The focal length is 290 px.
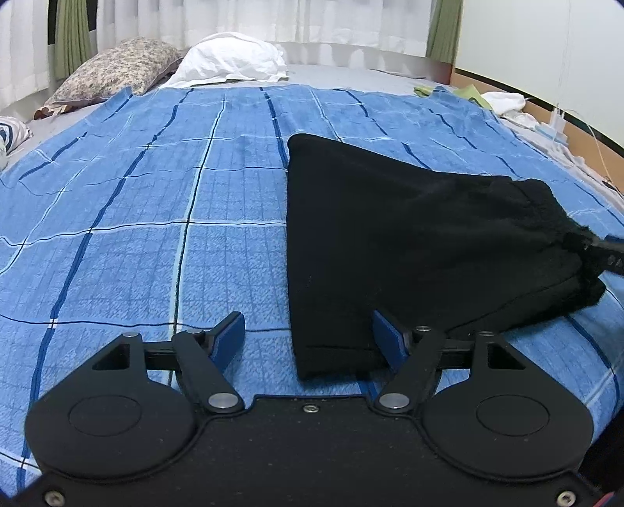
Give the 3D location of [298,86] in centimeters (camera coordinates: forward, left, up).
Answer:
(66.6, 3.2, 40.2)

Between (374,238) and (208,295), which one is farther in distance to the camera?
(374,238)

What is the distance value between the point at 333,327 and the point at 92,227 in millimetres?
248

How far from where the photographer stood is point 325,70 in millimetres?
1285

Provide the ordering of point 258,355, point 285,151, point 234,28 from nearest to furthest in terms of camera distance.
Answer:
point 258,355 < point 285,151 < point 234,28

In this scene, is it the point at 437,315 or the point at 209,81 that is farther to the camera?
the point at 209,81

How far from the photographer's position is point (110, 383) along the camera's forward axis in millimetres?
56

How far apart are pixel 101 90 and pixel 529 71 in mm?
1723

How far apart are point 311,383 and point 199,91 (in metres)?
0.772

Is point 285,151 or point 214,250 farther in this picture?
point 285,151

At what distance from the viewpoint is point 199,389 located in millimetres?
63

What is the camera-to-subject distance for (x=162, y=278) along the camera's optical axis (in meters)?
0.191

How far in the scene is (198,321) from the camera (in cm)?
16.9

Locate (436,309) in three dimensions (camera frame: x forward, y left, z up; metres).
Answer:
(0.169, -0.079, -0.041)

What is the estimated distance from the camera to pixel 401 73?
1.593m

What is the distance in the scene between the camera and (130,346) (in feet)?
0.255

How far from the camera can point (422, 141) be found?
0.473 metres

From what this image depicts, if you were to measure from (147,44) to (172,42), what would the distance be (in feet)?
1.180

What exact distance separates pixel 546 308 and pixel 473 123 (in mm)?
636

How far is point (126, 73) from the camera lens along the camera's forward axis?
0.769 metres

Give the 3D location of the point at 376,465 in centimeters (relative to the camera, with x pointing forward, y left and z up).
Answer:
(4.1, -1.2, -4.0)

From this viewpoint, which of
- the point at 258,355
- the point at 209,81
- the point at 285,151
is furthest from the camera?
the point at 209,81

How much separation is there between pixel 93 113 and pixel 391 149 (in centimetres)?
70.2
